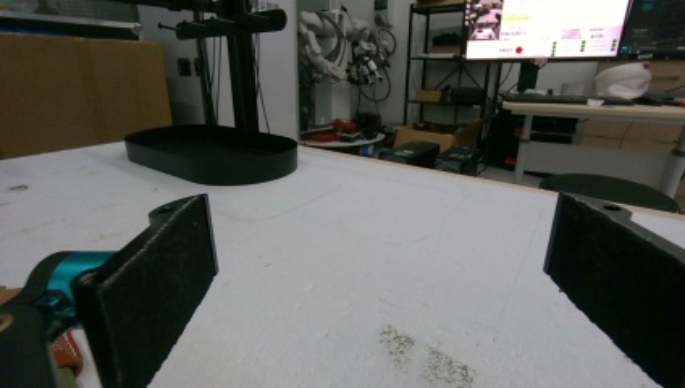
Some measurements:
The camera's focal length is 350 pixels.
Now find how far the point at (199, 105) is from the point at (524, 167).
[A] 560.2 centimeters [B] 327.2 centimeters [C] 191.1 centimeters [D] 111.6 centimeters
C
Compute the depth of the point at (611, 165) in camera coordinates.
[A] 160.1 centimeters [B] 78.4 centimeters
A
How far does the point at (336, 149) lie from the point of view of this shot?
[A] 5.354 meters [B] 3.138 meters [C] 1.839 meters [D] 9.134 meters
B
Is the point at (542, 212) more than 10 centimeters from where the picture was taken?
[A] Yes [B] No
A
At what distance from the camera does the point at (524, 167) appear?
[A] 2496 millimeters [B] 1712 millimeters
B
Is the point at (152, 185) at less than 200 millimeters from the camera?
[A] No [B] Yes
A
